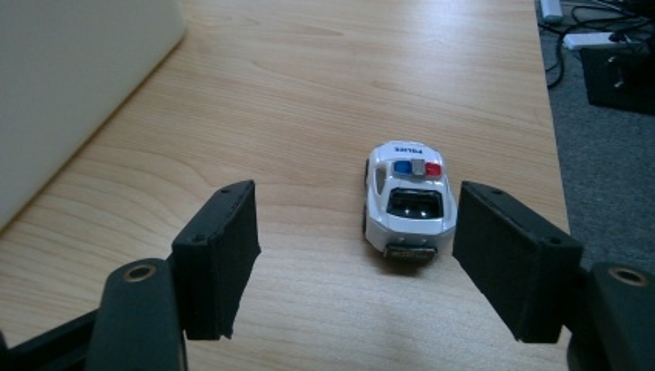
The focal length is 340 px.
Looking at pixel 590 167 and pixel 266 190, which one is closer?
pixel 266 190

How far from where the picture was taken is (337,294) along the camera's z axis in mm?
154

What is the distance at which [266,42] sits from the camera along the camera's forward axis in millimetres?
264

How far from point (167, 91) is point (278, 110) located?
0.082m

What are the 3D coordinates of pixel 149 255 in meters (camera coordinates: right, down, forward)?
(-0.088, 0.035, 0.166)

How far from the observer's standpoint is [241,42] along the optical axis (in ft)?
0.868

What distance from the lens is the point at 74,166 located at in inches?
7.79

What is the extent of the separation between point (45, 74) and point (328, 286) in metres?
0.174

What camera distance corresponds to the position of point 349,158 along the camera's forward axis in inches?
7.80

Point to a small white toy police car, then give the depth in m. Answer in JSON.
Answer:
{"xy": [407, 201], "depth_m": 0.146}

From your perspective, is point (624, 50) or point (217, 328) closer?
point (217, 328)

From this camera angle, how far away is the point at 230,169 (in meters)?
0.195

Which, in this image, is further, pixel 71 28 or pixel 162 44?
pixel 162 44

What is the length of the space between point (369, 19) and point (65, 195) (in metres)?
0.250

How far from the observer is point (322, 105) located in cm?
22.3

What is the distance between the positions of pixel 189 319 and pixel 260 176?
125mm

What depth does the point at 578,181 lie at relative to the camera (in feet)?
3.053

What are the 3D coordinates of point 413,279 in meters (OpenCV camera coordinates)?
(0.040, 0.044, 0.157)
